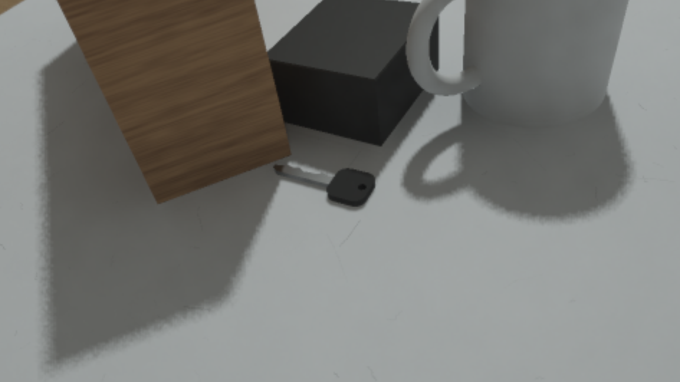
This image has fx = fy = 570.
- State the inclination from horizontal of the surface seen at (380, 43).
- 0°
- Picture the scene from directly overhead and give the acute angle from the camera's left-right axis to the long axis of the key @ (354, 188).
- 27°
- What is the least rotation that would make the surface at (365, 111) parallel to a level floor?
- 90°
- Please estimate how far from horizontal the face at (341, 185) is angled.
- 0°
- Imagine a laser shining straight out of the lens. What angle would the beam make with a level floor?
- 44°
